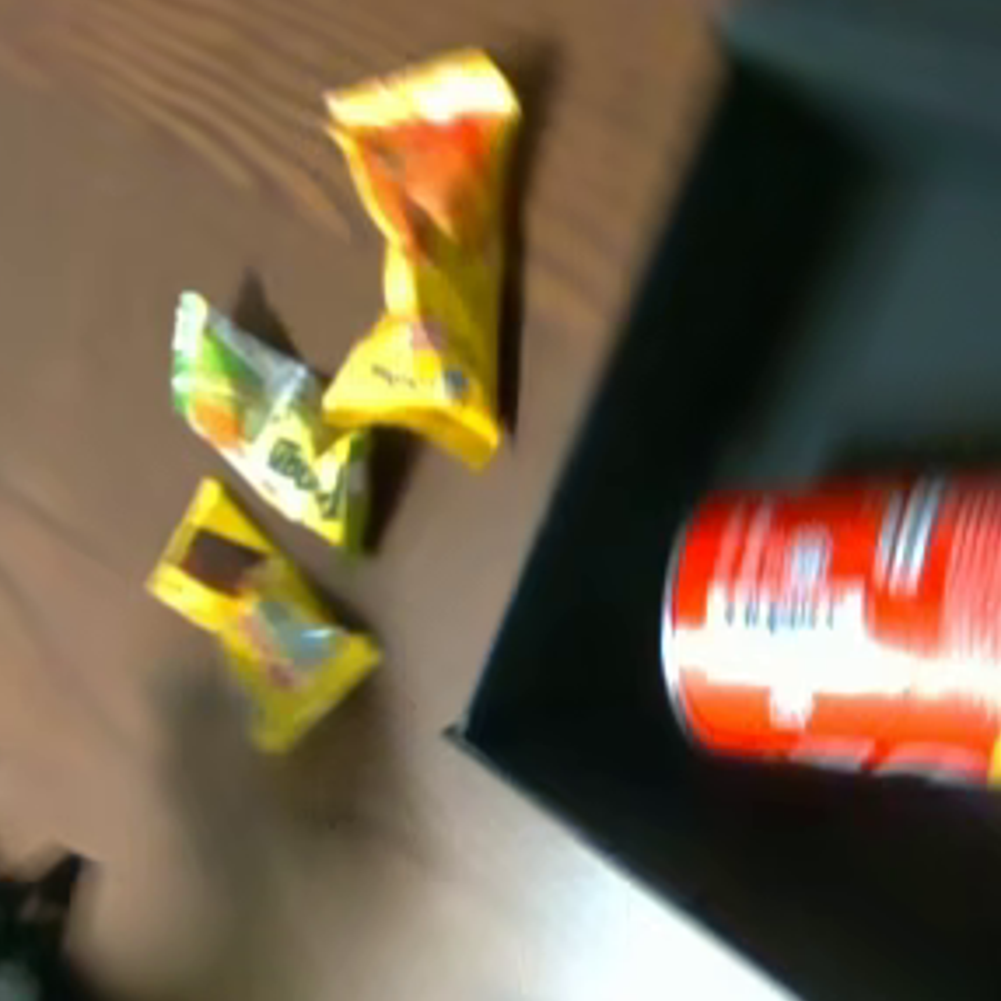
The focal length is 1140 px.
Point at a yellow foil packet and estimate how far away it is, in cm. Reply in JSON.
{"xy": [428, 120], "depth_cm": 36.1}
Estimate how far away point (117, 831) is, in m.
0.543
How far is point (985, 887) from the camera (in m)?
0.293
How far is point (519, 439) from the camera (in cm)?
38.0
